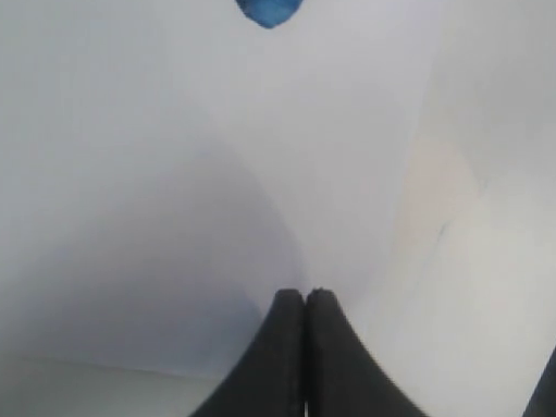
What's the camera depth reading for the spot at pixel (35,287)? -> The range from the camera to the spot at pixel (35,287) is 9.2 cm.
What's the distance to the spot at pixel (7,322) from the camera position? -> The picture puts the spot at pixel (7,322) at a depth of 9.0 cm.
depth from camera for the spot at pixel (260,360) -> In camera coordinates, the spot at pixel (260,360) has a depth of 8.7 cm.
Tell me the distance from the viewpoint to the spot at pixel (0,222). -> From where the picture was taken, the spot at pixel (0,222) is about 8.9 cm away.
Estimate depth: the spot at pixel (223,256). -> In camera coordinates, the spot at pixel (223,256) has a depth of 11.5 cm.
